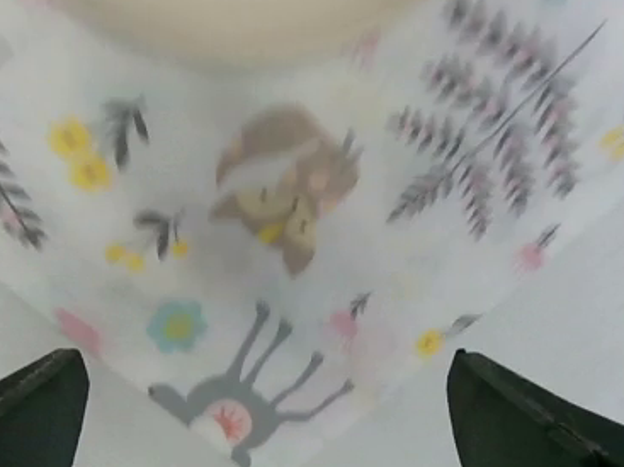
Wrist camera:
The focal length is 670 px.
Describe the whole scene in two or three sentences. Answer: A white sheet of soft-looking material, printed with animals, flowers and leafy sprigs, lies on a plain pale surface. Part of a pale, rounded object shows at the top edge. Two dark gripper fingers reach in from the lower left and lower right.
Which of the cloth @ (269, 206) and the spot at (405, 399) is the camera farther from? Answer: spot at (405, 399)
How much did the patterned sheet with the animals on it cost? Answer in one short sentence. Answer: I can't tell its price from the photo.
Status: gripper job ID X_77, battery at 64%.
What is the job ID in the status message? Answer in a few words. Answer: The job ID is X_77.
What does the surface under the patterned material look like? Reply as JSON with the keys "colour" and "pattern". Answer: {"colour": "pale grey or white", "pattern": "plain"}
